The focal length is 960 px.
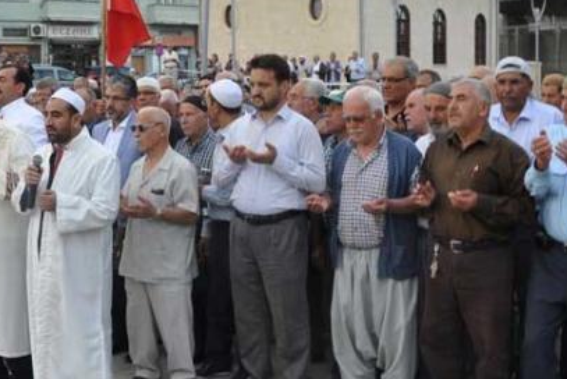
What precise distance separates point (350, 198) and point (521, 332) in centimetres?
115

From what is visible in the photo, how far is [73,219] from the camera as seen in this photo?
5.03 metres

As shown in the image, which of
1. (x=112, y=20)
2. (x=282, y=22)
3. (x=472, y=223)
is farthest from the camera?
(x=282, y=22)

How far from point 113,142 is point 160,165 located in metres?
1.36

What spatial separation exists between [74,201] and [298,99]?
7.47 ft

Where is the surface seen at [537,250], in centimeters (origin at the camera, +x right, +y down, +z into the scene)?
(126, 30, 498)

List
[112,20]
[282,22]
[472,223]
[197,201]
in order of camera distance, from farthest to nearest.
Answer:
1. [282,22]
2. [112,20]
3. [197,201]
4. [472,223]

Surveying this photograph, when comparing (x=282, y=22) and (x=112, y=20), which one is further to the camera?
(x=282, y=22)

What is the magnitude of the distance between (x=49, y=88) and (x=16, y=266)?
3882 millimetres

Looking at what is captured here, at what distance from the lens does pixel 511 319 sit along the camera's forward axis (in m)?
5.34

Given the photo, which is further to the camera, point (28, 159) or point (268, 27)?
point (268, 27)

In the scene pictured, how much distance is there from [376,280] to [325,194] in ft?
1.88

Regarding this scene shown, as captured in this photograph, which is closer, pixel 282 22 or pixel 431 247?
pixel 431 247

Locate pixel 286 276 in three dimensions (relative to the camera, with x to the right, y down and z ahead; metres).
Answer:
(0.01, 0.50, 5.61)

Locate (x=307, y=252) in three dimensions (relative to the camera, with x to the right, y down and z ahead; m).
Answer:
(0.14, 0.38, 5.80)

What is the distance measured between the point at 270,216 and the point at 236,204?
25cm

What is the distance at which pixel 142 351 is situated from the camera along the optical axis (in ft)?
19.8

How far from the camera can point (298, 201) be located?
561 cm

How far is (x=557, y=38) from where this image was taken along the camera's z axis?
129 ft

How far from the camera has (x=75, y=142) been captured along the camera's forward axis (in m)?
5.24

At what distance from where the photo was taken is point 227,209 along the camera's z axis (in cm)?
613

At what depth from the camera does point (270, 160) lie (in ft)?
17.8

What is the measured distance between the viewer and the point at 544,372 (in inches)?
195
